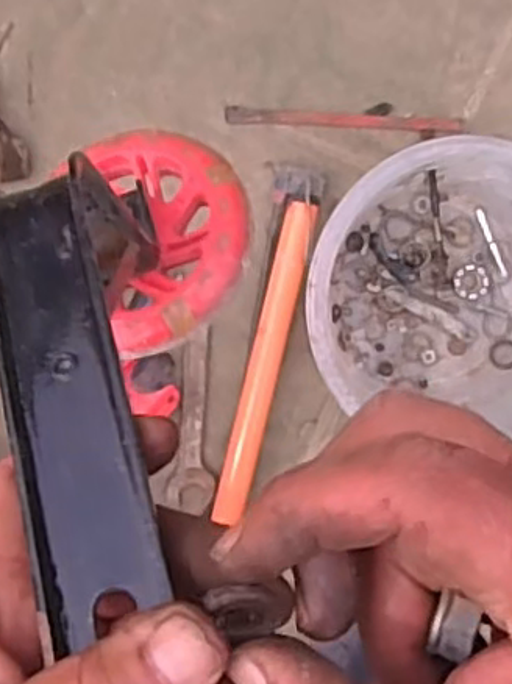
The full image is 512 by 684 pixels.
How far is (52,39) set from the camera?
3.201ft

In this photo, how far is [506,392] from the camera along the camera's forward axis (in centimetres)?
113.2

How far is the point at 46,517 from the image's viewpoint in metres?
0.231

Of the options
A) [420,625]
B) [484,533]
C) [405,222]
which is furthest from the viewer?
[405,222]

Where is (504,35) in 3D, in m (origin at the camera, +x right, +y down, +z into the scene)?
(0.298, -0.367, 1.105)

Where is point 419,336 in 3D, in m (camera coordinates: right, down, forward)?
(0.193, -0.008, 1.117)

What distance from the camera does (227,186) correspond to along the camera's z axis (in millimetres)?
406

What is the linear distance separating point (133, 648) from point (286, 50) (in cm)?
92.2

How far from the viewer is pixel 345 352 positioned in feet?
3.603

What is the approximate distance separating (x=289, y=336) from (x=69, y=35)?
417 mm

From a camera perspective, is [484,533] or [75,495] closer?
[484,533]

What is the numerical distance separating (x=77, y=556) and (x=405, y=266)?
90.5cm

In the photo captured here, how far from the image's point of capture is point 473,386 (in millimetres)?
1139

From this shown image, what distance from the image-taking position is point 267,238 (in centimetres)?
105.6

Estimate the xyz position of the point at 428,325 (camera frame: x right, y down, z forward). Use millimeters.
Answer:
(204, -21, 1116)

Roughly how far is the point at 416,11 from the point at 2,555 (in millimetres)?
968

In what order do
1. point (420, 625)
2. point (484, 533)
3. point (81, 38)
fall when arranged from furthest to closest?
point (81, 38)
point (420, 625)
point (484, 533)

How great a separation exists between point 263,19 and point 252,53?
0.133 feet

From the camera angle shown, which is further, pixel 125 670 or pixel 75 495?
pixel 75 495

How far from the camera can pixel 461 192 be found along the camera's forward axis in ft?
3.590

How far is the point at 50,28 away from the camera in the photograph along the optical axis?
973mm

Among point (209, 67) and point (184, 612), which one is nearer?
point (184, 612)

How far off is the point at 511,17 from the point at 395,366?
437 millimetres
